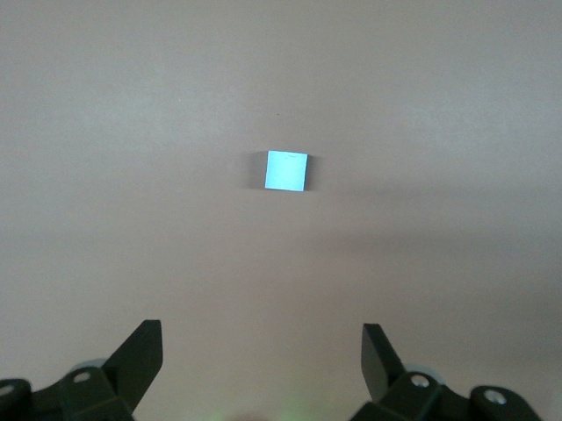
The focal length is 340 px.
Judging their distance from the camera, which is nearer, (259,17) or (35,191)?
(259,17)

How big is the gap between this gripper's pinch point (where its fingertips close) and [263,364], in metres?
0.553

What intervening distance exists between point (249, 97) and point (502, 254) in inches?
21.41

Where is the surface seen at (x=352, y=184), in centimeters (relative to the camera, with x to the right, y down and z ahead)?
(12.2, -5.3, 60.4)

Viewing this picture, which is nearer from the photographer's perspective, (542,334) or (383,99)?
(383,99)

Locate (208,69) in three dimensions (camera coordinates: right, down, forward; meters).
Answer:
(-0.125, -0.242, 0.565)

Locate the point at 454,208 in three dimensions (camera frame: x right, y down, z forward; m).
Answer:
(0.310, -0.011, 0.615)

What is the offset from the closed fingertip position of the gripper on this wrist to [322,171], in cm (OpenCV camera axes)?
(7.9, -13.8, 43.6)

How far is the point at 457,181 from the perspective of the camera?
60.6 centimetres

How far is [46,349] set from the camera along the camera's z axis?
65.3 centimetres

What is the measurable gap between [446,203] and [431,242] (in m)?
0.077

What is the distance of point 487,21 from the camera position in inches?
21.96

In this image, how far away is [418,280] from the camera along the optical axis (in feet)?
2.091

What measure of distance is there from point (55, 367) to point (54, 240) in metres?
0.259

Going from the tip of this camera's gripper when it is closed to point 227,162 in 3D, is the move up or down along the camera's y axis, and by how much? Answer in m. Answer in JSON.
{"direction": "up", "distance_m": 0.152}

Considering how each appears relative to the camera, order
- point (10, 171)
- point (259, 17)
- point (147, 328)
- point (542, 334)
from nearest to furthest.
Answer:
1. point (147, 328)
2. point (259, 17)
3. point (10, 171)
4. point (542, 334)

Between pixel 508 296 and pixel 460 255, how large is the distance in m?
0.131

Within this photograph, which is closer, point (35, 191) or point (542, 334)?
point (35, 191)

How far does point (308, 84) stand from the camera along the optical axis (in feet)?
1.878

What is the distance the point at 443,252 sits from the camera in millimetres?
629

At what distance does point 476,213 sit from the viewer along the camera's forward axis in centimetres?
61.7

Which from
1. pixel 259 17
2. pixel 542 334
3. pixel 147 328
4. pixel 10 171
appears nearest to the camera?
pixel 147 328

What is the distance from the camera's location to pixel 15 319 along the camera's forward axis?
25.25 inches

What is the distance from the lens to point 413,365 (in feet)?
2.196

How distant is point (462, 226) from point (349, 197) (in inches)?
8.51

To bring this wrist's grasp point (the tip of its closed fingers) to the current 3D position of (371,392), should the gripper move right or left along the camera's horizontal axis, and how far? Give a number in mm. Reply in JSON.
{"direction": "right", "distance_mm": 46}

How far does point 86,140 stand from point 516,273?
0.819 m
